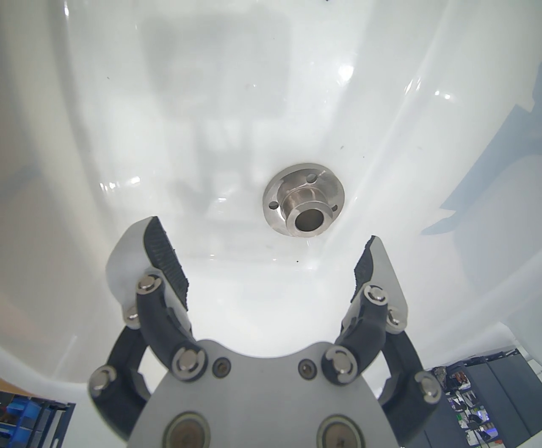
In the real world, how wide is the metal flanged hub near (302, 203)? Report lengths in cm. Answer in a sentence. The real width of the metal flanged hub near (302, 203) is roughly 5.8 cm.
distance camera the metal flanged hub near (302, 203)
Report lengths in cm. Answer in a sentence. The distance from the camera to the metal flanged hub near (302, 203) comes out to 12.3 cm.
